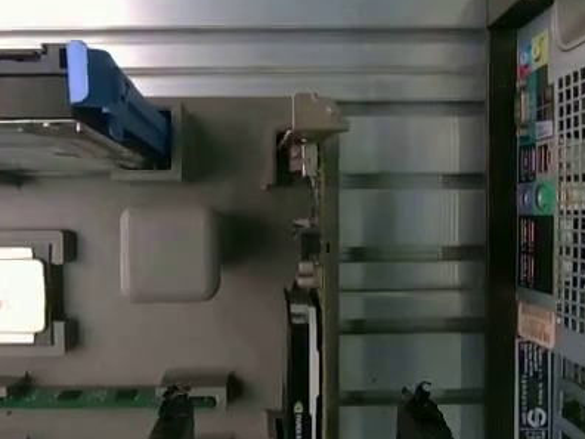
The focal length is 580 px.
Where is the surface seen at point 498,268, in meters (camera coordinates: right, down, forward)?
(0.107, 0.025, 0.305)

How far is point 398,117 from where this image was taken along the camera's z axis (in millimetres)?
319

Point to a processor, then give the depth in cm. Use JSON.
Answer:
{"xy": [3, 294], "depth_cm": 28.8}

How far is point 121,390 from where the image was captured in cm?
29.8

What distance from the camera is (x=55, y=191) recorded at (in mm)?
304

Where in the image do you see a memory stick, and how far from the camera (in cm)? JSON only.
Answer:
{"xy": [73, 396], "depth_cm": 29.1}

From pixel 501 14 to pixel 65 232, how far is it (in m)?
0.245

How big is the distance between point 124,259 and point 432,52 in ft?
0.720

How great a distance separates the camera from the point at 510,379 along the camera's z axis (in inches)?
12.06

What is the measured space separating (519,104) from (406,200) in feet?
0.242

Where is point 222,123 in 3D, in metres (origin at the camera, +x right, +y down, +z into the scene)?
(-0.037, -0.051, 0.310)

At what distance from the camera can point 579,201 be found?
247 millimetres

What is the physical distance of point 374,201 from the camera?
1.048 feet

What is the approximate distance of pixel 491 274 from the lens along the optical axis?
0.305 m

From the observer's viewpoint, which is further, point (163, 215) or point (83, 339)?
point (83, 339)

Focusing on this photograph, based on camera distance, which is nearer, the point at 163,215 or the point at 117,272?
the point at 163,215

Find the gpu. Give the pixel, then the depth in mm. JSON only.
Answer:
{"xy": [303, 385], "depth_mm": 236}

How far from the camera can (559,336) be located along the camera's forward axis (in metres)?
0.262

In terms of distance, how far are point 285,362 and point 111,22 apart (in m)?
0.205

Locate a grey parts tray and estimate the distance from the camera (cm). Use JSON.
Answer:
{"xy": [243, 317], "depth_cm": 31.1}

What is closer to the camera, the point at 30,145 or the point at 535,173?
the point at 30,145
